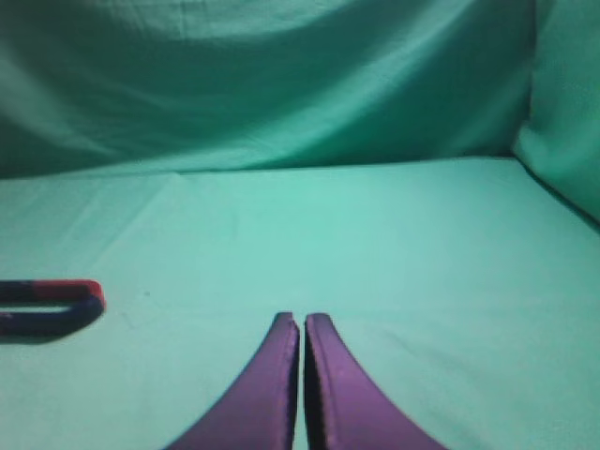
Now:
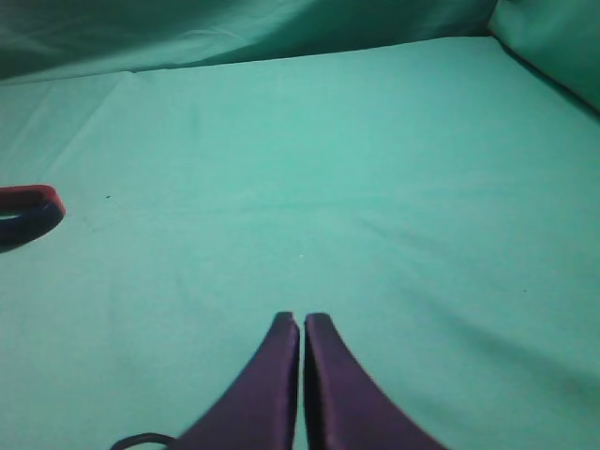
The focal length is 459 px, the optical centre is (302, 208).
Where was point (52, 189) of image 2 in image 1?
[98, 285]
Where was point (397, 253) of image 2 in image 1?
[427, 374]
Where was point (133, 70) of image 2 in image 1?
[180, 172]
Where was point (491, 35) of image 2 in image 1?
[515, 157]
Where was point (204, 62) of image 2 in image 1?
[245, 169]
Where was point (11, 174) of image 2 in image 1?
[59, 266]
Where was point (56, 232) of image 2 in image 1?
[96, 327]
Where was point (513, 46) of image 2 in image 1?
[536, 171]
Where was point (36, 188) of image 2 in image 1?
[83, 283]
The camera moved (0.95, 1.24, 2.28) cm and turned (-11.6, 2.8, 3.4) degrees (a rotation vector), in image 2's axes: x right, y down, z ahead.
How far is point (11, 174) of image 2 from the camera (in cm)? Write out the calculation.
Match in image 1: (59, 266)
Lens distortion: small
With the camera's turn undone = (59, 266) rotated by (11.6, -2.8, -3.4) degrees = (33, 188)
Disparity in x = 33 − 11 = 22 px
Pixels from centre = 33 − 302 = -269 px
Depth = (focal length × move right − pixels from centre × move ahead) / disparity = (459 × 0.95 − (-269) × 2.28) / 22 = (436.05 − (-613.32)) / 22 = 1049.37 / 22 = 47.7 cm
